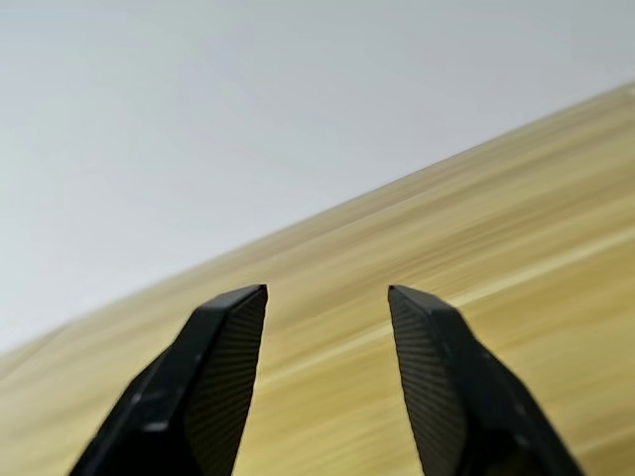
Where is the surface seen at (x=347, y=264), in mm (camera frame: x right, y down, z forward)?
(30, 6, 353)

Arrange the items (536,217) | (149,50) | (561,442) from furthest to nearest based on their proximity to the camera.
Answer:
(149,50) → (536,217) → (561,442)

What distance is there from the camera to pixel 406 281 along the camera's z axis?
0.901 feet

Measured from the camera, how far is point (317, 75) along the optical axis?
44.8cm

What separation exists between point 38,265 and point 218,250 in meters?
0.32

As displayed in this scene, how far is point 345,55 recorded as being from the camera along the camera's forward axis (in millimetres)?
439

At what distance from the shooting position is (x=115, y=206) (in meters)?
0.51

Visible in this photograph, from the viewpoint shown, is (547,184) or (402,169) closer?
(547,184)

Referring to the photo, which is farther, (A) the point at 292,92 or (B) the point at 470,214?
(A) the point at 292,92

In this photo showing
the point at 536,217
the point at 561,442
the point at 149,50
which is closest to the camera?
the point at 561,442

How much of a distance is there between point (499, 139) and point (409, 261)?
0.39 m

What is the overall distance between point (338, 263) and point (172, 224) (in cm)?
33.6

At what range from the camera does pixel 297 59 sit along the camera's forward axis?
43.8cm

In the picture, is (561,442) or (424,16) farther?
(424,16)

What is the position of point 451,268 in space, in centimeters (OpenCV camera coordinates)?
(11.4, 0.8, 26.4)

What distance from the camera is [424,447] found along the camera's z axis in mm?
71

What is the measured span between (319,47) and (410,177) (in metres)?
0.26

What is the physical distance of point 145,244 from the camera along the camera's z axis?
0.54 meters

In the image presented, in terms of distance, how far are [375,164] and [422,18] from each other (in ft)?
0.67

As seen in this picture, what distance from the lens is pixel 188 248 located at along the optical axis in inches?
21.82

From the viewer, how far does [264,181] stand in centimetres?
50.9

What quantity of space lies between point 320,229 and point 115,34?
0.40 meters

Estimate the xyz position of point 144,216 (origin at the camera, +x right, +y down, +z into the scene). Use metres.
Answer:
(-0.308, -0.073, 0.520)
